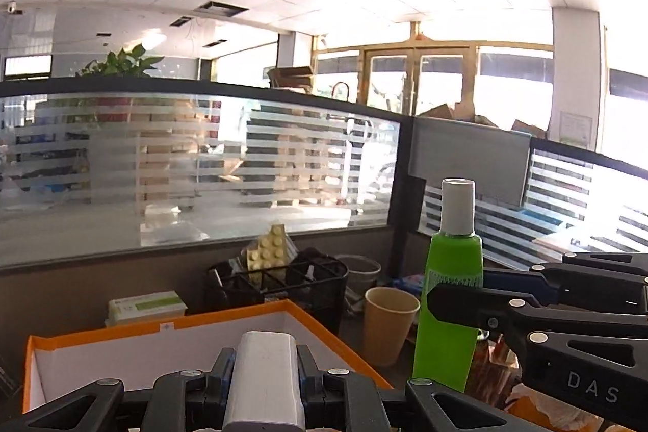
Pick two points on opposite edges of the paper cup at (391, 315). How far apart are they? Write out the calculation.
Physical span ≈ 11.1 cm
Edge pixels: (388, 366), (393, 287)
Span in the image = √((393 - 388)² + (366 - 287)²) = 79 px
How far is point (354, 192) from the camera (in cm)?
64.9
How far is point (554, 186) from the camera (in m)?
0.461
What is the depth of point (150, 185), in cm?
46.0
